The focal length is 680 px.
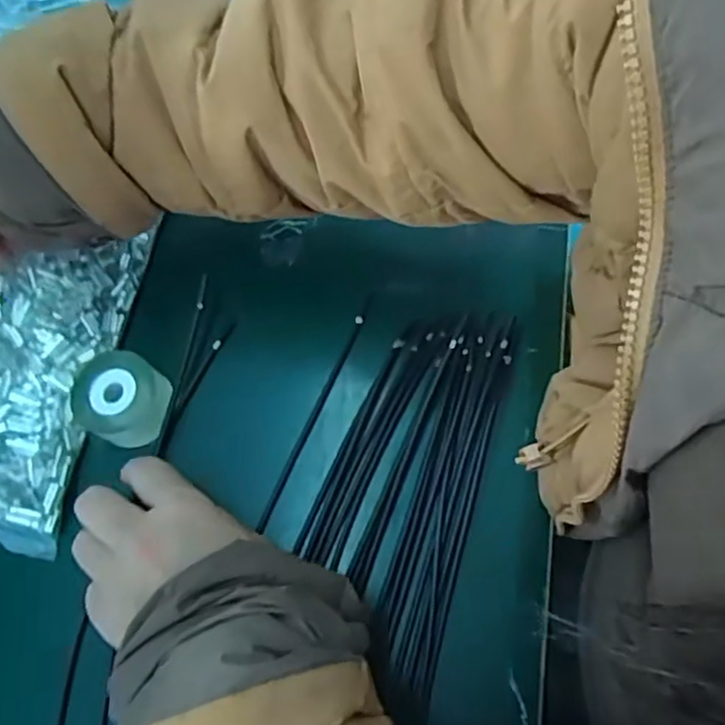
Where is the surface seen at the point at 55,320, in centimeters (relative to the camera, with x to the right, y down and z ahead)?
(-18.1, -2.5, 39.9)

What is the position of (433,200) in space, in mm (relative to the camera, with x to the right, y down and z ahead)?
(31, -70, 294)

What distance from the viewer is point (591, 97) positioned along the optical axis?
233 millimetres

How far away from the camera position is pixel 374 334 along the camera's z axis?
41.5cm

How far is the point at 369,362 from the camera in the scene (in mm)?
409

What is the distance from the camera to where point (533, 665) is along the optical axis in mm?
348

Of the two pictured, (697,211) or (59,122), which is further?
(59,122)

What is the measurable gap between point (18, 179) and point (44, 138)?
0.024 meters

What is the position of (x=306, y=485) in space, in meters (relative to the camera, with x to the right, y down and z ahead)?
(-0.032, 0.070, 0.387)

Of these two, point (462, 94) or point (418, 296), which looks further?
point (418, 296)

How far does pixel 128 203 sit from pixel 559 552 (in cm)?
28.8

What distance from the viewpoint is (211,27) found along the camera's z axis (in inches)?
11.58

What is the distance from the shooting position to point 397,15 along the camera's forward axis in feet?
0.822

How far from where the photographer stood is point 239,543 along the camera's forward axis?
0.298 metres

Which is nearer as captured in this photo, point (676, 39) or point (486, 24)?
point (676, 39)

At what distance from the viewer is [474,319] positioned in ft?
1.349

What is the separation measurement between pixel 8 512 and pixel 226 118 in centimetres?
24.8

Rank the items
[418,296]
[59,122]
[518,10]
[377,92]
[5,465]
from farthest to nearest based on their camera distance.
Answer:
1. [418,296]
2. [5,465]
3. [59,122]
4. [377,92]
5. [518,10]

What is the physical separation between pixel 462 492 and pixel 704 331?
0.217m

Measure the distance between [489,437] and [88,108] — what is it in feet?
0.867

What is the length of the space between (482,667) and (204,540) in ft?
0.522

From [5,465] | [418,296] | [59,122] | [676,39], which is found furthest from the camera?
[418,296]

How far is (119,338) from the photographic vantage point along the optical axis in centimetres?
41.4
